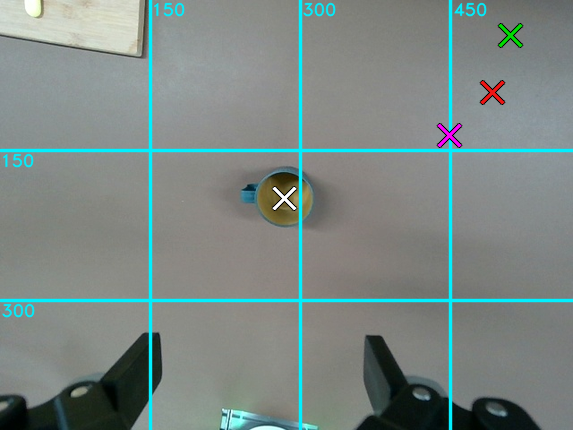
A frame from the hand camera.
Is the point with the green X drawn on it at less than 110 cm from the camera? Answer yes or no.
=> Yes
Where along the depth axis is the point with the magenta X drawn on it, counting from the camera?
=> 54.7 cm
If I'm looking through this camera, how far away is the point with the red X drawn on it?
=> 52.8 cm
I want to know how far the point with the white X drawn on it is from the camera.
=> 57.9 cm
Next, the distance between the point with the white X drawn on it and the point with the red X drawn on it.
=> 36.4 cm
